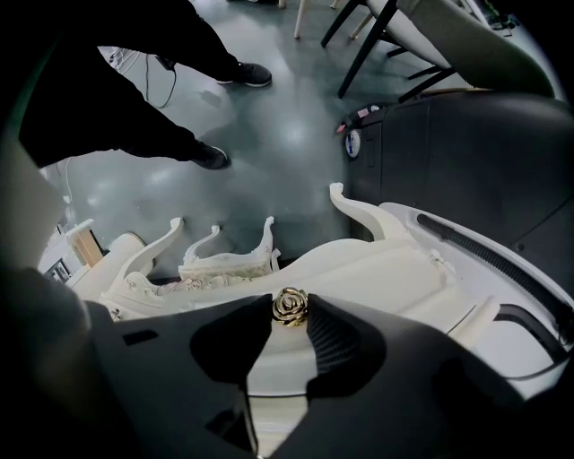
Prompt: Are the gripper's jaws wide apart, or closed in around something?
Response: Closed in around something

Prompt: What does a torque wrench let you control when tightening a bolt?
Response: It lets you control how much turning force is applied to the bolt.

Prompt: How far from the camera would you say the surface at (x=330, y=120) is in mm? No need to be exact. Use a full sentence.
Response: The surface at (x=330, y=120) lies at roughly 568 mm from the camera.

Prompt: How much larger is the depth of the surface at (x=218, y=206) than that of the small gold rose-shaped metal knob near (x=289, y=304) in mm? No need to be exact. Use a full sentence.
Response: In this image, the surface at (x=218, y=206) is behind the small gold rose-shaped metal knob near (x=289, y=304) by roughly 612 mm.

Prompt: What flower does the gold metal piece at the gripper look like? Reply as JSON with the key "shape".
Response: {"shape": "rose"}

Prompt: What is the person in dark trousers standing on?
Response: The shiny grey floor

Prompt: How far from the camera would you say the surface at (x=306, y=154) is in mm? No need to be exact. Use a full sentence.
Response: Relative to the camera, the surface at (x=306, y=154) sits at a depth of 641 mm.

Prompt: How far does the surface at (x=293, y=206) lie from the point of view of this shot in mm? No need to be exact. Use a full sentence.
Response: The camera sees the surface at (x=293, y=206) at a depth of 761 mm.

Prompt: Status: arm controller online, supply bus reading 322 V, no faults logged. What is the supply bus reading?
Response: The supply bus is reading 322 V.

